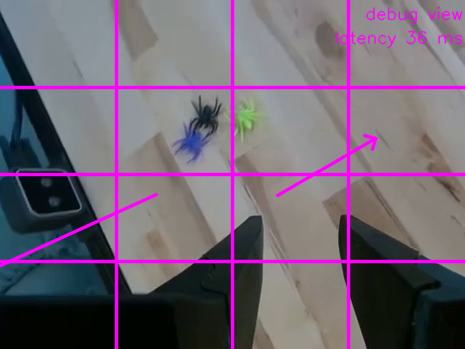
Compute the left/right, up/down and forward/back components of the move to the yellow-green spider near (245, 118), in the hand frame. 3 centimetres to the left; 1 centimetre up; 15 centimetres forward
